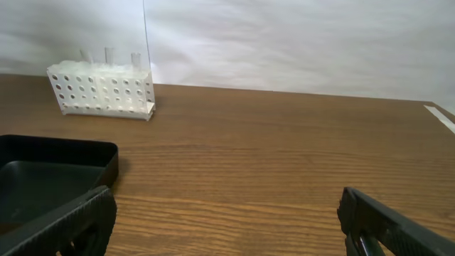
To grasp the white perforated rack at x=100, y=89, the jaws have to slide left.
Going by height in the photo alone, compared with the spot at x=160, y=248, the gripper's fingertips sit higher.
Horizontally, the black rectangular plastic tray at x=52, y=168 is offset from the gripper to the left.
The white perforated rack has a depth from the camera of 43.4 cm.
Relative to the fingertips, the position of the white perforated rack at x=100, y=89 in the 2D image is higher.
